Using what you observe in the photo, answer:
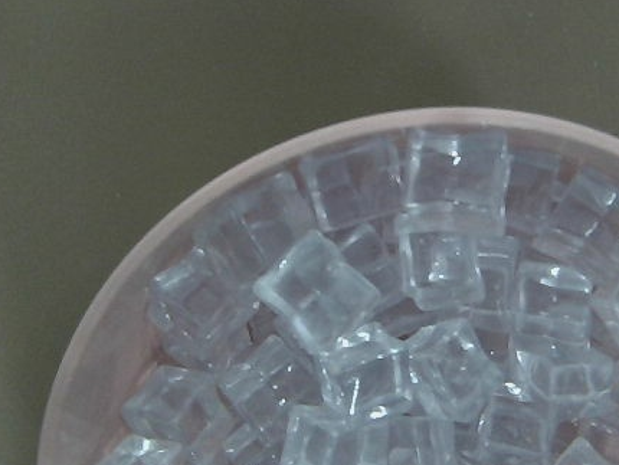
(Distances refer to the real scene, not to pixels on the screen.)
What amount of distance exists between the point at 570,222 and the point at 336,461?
0.315ft

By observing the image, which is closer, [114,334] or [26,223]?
[114,334]

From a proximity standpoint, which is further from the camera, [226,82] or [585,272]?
[226,82]

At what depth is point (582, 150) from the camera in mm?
163

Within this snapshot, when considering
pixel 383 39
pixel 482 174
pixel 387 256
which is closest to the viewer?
pixel 482 174

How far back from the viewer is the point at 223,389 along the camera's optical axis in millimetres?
209

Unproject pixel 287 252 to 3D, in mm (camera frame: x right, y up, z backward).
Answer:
(-6, -5, -177)

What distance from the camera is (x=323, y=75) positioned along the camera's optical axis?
0.240 metres

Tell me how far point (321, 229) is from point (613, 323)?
89mm

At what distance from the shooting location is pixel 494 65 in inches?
9.34

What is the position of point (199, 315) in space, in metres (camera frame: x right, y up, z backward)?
(-0.030, -0.023, -0.188)

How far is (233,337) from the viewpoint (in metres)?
0.201

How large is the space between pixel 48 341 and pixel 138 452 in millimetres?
87

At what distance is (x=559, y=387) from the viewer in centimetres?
20.6

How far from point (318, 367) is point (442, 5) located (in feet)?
0.438

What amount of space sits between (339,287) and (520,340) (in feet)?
0.211

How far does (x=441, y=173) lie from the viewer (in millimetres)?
166

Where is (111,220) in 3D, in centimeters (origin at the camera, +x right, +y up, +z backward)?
(-7.4, 0.4, -25.5)

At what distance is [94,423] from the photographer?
0.628 ft

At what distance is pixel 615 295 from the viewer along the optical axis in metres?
0.182

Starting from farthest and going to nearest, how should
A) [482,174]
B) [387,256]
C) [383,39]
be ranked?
[383,39], [387,256], [482,174]

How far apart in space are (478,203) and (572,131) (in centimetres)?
2.9

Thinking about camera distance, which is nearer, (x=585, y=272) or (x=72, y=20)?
(x=585, y=272)
